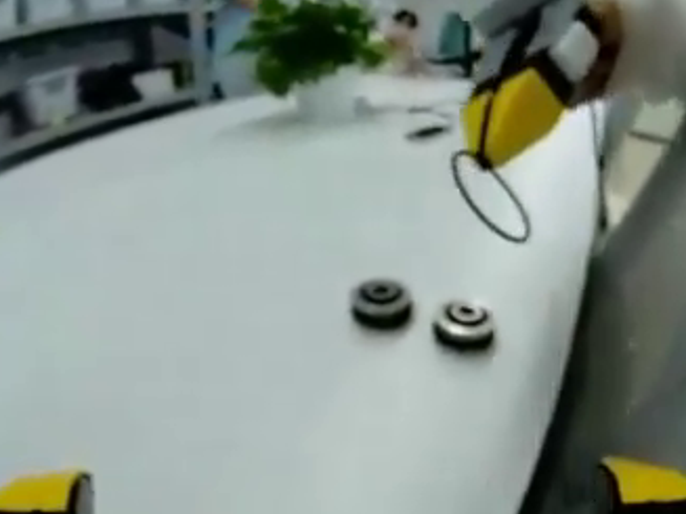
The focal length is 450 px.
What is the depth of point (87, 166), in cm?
79.4
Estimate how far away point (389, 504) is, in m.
0.18
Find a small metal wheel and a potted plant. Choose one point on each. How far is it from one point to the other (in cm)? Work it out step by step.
Small metal wheel: at (382, 307), depth ≈ 29.5 cm
Potted plant: at (309, 45), depth ≈ 86.0 cm
Offset across the image ≈ 50.2 cm
Depth offset = 86.0 - 29.5 = 56.5 cm
Straight-line distance = sqrt(offset across the image^2 + depth offset^2) = sqrt(50.2^2 + 56.5^2) = 75.6 cm
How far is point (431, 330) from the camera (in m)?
0.30
